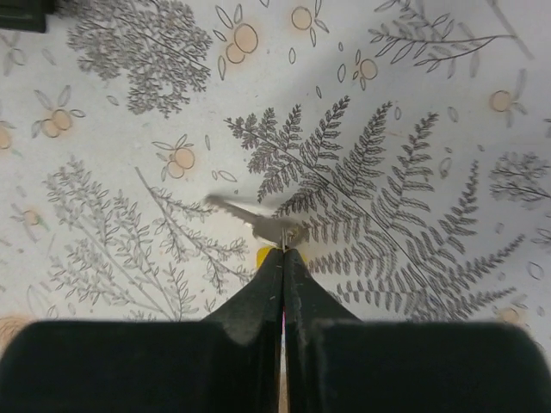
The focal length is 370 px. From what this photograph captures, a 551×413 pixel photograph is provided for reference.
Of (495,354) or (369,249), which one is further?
(369,249)

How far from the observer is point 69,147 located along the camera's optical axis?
0.600 feet

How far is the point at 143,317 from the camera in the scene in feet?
0.696

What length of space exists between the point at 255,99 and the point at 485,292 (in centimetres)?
14.5

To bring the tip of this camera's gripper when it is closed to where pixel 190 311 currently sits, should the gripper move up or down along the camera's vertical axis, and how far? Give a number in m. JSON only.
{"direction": "down", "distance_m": 0.038}

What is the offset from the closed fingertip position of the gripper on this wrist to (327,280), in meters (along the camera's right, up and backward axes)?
(0.023, -0.018, -0.040)

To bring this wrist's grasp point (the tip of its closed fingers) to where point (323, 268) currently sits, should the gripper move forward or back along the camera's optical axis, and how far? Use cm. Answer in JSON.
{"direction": "forward", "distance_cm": 3.8}

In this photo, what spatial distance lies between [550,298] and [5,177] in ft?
0.919

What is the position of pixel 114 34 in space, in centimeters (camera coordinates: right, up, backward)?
(-6.9, 7.4, -16.2)

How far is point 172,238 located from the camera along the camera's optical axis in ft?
0.632

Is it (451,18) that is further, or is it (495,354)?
(451,18)

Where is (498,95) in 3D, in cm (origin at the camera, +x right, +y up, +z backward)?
(9.2, 4.5, -15.0)

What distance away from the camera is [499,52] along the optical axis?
145mm

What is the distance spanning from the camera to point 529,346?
0.104 feet

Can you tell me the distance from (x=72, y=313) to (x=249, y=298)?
172 mm

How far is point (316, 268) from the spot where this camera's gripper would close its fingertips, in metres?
0.044

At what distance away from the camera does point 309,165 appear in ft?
0.559

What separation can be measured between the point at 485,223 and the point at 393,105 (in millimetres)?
70

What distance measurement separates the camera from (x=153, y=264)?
199 millimetres

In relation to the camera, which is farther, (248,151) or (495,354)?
(248,151)

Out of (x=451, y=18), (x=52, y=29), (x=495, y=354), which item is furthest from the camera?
(x=52, y=29)

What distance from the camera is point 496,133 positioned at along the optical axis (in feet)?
0.508

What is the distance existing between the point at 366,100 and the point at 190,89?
0.077 m

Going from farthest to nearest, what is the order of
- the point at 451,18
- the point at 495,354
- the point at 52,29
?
the point at 52,29 > the point at 451,18 > the point at 495,354

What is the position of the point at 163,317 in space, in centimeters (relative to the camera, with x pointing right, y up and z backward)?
(-6.3, -6.2, -21.0)

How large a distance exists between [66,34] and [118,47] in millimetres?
24

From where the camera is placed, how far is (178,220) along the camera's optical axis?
0.618 ft
